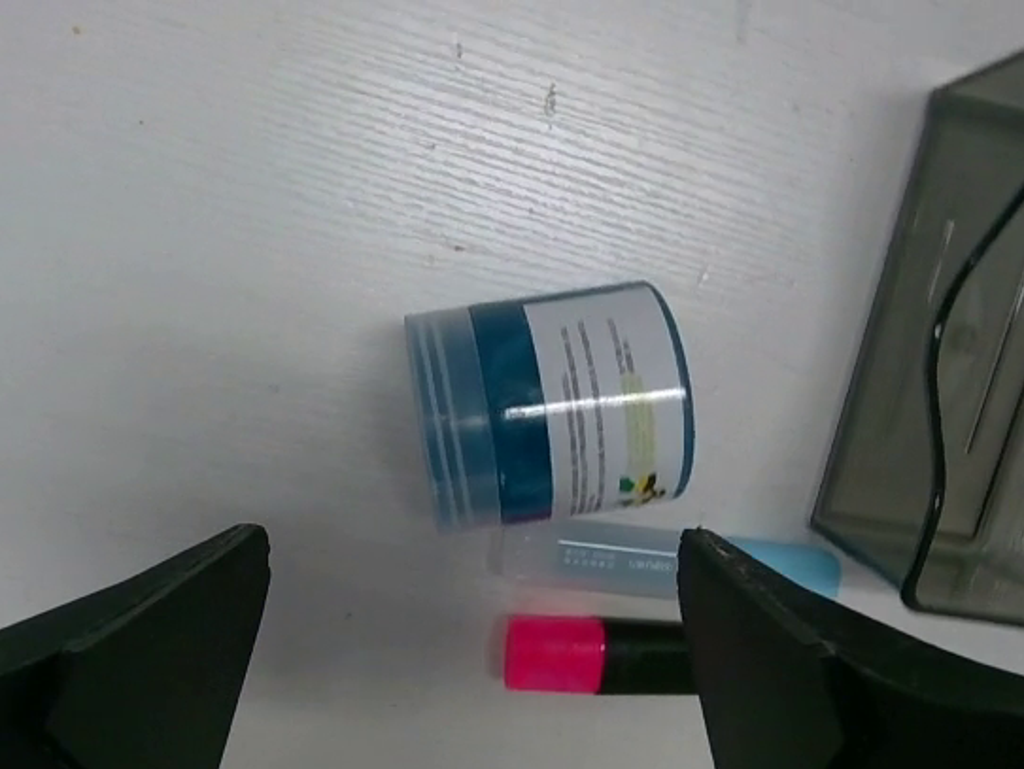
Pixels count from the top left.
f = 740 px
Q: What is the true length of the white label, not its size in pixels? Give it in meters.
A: About 0.057m, I think.
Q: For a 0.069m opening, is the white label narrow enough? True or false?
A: True
